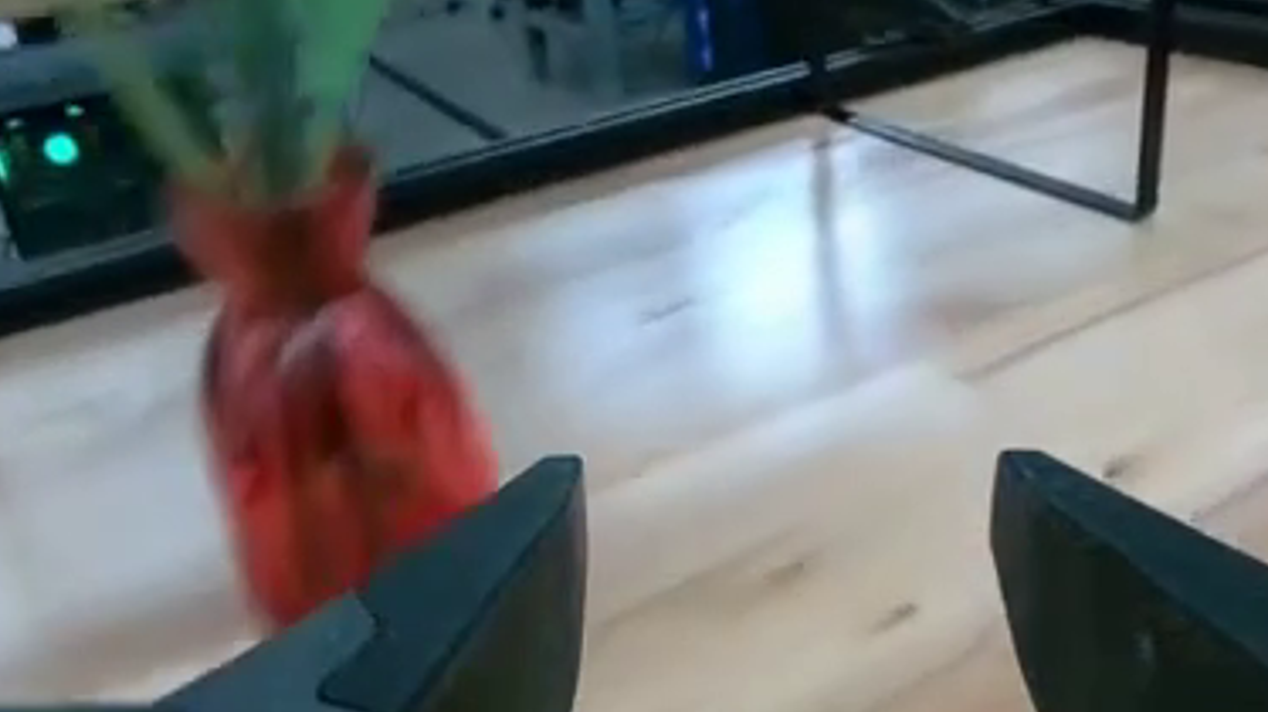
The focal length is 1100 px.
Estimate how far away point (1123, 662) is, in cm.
7.9
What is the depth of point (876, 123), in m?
0.528
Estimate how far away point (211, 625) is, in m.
0.252
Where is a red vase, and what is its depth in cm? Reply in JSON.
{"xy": [344, 425], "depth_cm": 19.2}
